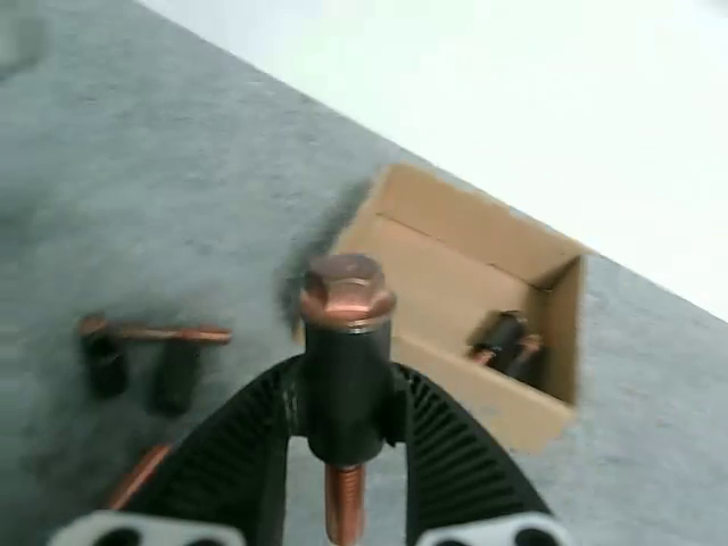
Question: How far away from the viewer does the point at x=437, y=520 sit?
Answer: Roughly 3.2 in.

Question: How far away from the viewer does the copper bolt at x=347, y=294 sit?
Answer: Roughly 4.1 in.

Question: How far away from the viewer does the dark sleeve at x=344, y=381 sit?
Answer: Roughly 4.2 in.

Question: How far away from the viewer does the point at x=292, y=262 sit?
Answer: Roughly 13.6 in.

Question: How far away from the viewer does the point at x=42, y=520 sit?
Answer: Roughly 8.1 in.

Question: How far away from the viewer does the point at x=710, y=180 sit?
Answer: Roughly 15.9 in.

